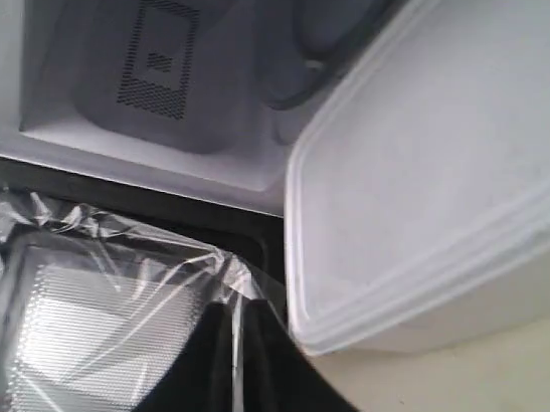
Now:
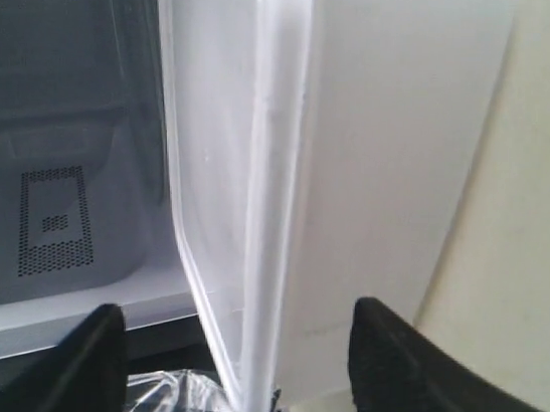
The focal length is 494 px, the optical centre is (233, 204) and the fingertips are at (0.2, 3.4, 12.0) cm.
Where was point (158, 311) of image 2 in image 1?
[229, 196]
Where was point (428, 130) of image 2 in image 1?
out of view
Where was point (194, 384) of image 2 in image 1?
[234, 267]
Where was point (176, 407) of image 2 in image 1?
[213, 277]
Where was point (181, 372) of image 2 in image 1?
[228, 253]
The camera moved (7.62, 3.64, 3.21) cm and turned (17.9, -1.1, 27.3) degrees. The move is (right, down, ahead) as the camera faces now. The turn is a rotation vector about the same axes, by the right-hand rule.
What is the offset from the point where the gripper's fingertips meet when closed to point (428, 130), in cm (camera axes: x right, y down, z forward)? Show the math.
In image 1: out of view, so can't triangulate
Depth by eye ≈ 12.2 cm
Right of the camera = (x - centre x) * depth / focal length = (428 - 233) * 12.2 / 494 = 4.8 cm
Down from the camera = (y - centre y) * depth / focal length = (130 - 204) * 12.2 / 494 = -1.8 cm
From the fingertips = (right, down, depth) - fingertips = (4.8, -1.8, 12.2) - (0.2, 3.4, 12.0) = (4.6, -5.2, 0.2) cm
Would closing now pinch that exact spot? no
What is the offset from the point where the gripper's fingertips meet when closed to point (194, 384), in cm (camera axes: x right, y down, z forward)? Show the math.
In image 1: (234, 267)
Lens distortion: small
Corrected for the turn = (234, 267) rotated by (-17.9, 1.1, -27.3) degrees = (314, 419)
Parallax in x = 314 - 194 = 120 px
Pixels from centre = 314 - 233 = 81 px
Depth = (focal length * move right - pixels from centre * move ahead) / parallax = (494 * 7.62 - 81 * 3.21) / 120 = (3764.28 - 260.01) / 120 = 3504.27 / 120 = 29.2 cm
Right of the camera = (x - centre x) * depth / focal length = (194 - 233) * 29.2 / 494 = -2.3 cm
Down from the camera = (y - centre y) * depth / focal length = (384 - 204) * 29.2 / 494 = 10.6 cm
From the fingertips = (right, down, depth) - fingertips = (-2.3, 10.6, 29.2) - (0.2, 3.4, 12.0) = (-2.5, 7.2, 17.2) cm
Would closing now pinch that exact spot? no
